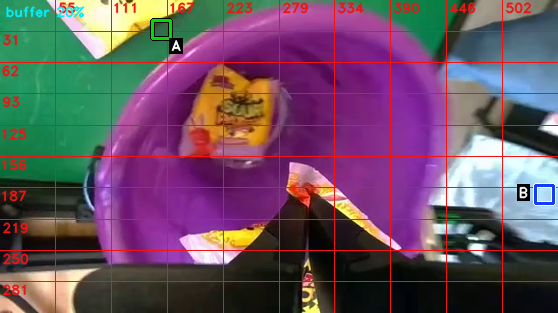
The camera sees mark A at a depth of 19.3 cm.
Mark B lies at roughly 142.4 cm from the camera.
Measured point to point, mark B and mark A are 190.3 cm apart.
